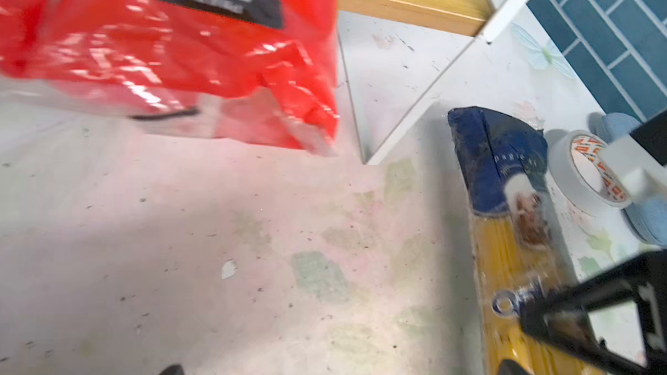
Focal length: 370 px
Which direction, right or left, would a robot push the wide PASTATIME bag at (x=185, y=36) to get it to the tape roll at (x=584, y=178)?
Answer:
right
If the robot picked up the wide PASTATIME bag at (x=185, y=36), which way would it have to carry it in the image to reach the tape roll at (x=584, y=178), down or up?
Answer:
down
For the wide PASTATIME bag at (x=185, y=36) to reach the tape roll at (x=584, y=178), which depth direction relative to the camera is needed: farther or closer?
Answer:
farther
